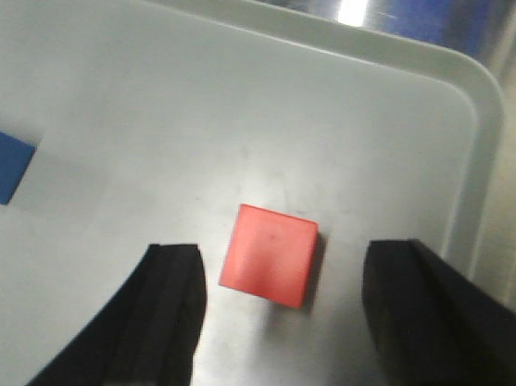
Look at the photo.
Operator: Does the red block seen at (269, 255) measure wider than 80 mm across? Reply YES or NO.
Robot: NO
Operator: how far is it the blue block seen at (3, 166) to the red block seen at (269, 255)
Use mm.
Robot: about 152 mm
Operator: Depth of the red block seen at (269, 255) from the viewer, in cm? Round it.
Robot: about 19 cm
